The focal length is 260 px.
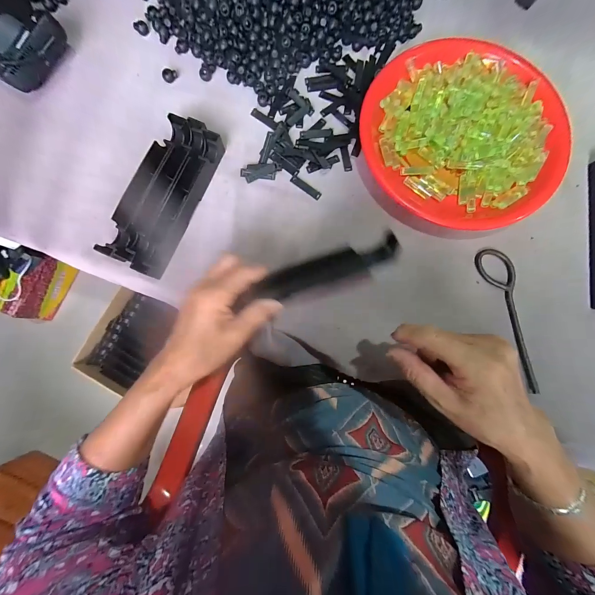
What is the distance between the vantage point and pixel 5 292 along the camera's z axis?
76.7cm

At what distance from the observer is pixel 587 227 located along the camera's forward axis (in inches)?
13.49

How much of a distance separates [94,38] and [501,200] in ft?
2.018

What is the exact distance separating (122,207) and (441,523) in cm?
47.9

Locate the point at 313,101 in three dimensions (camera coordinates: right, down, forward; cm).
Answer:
(2.3, -27.5, 36.9)

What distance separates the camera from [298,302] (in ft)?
1.030

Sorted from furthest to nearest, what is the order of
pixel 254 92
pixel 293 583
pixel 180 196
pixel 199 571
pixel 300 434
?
pixel 254 92
pixel 180 196
pixel 300 434
pixel 199 571
pixel 293 583

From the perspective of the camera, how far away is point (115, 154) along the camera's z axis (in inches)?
14.37

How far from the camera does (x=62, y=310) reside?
0.882 m

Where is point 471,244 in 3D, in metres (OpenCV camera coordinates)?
(0.225, -0.068, 0.341)

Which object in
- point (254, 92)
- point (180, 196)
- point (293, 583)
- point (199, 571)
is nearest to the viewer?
point (293, 583)

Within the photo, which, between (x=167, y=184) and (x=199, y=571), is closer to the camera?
(x=199, y=571)

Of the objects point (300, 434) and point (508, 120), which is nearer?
point (300, 434)

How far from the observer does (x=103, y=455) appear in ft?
0.773

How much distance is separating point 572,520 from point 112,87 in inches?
28.17

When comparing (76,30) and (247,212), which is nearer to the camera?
(247,212)

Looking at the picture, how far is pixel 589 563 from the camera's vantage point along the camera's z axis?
22.0 centimetres

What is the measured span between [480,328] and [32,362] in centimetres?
123.8

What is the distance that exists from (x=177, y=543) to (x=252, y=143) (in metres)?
0.433

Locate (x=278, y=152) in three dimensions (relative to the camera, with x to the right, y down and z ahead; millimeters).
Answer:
(-26, -193, 353)

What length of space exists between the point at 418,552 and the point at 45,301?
1.084 meters

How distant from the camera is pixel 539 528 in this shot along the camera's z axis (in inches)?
9.50

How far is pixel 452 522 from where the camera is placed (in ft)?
0.804
